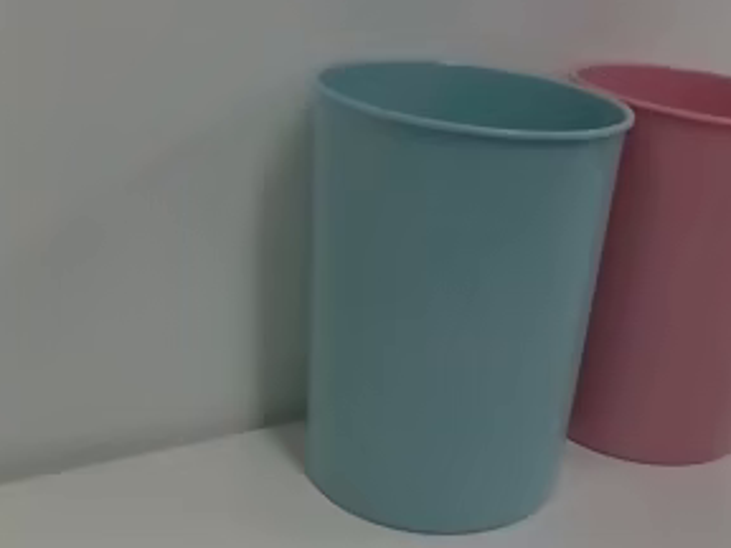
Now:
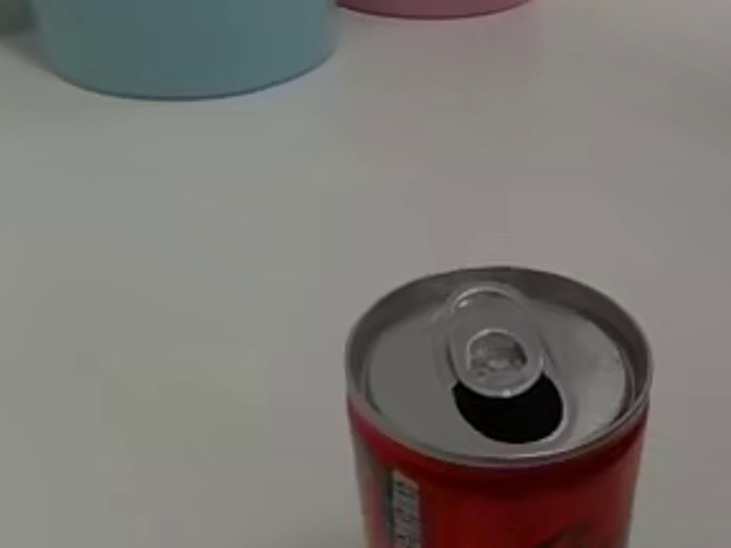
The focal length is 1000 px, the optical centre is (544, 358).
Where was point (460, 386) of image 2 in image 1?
out of view
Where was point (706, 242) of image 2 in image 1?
out of view
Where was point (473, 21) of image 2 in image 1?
[679, 469]
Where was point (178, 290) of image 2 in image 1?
out of view
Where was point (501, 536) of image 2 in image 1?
out of view
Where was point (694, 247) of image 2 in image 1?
out of view
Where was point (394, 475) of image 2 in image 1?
out of view
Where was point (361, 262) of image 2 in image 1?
out of view
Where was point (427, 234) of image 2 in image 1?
out of view
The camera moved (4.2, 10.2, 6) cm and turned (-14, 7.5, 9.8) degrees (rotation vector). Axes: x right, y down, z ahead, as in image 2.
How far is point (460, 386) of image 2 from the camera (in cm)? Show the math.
Match in image 1: out of view, so can't triangulate
Depth ≈ 16.7 cm
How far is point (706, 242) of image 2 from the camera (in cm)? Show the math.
Match in image 1: out of view, so can't triangulate
Depth ≈ 39.8 cm
